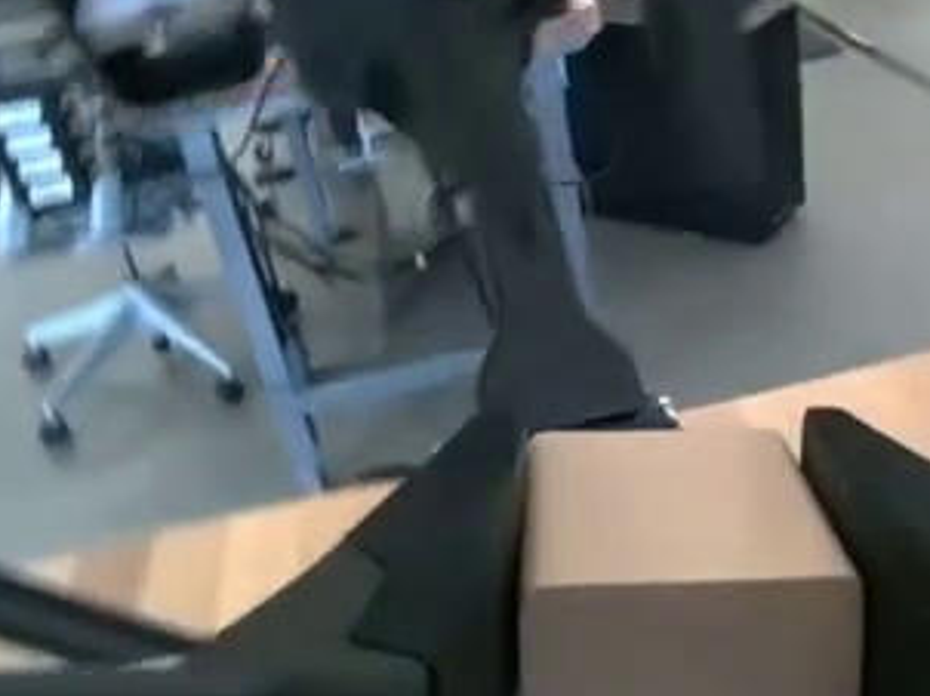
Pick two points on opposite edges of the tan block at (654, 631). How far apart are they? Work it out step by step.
Real size ≈ 2.9 cm
Endpoints: (521, 631), (860, 631)
Apparent size = 860 − 521 = 339 px
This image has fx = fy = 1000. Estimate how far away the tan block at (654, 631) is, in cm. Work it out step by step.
Depth = focal length × real size / apparent size = 1000 × 2.9 / 339 = 8.6 cm
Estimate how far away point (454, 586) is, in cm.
6.7
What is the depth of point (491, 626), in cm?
7.2
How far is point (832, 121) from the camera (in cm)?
276.5
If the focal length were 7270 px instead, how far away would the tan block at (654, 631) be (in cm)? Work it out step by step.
Depth = focal length × real size / apparent size = 7270 × 2.9 / 339 = 62.2 cm
